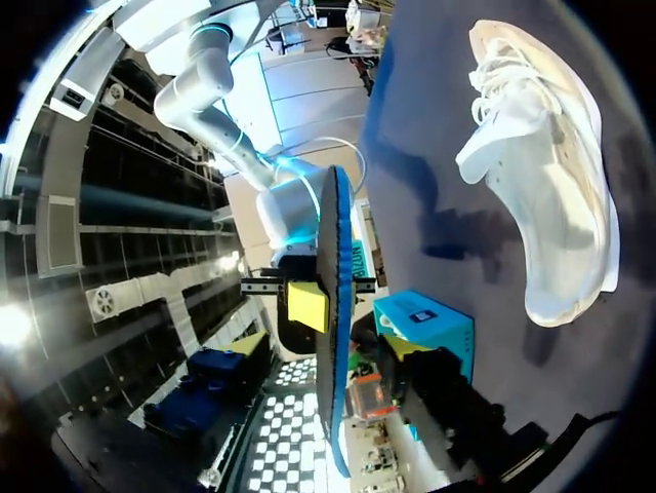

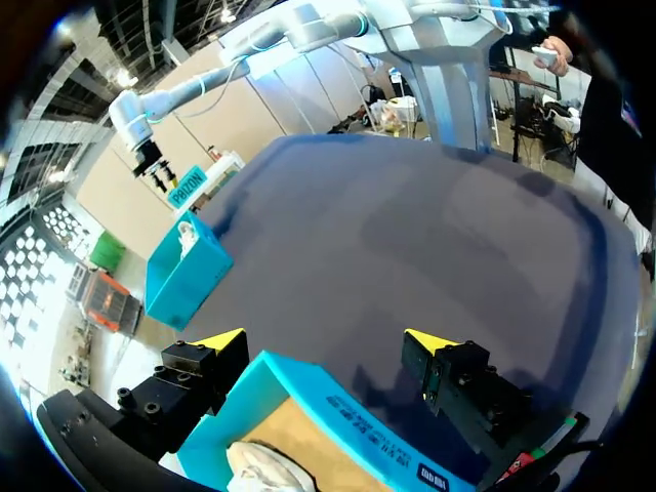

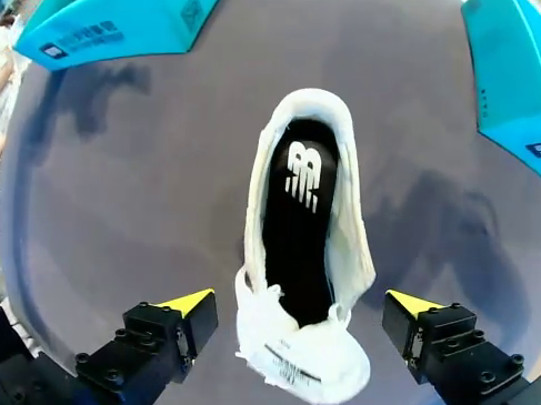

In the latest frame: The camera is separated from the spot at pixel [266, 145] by 0.15 m.
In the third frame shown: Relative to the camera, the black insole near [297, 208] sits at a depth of 0.20 m.
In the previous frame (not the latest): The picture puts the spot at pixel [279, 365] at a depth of 0.22 m.
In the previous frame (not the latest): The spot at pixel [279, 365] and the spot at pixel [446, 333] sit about 0.24 m from each other.
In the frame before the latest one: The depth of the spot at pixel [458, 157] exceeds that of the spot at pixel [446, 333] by 0.18 m.
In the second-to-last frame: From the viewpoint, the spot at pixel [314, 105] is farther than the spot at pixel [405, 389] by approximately 2.00 m.
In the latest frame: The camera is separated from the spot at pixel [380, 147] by 0.23 m.
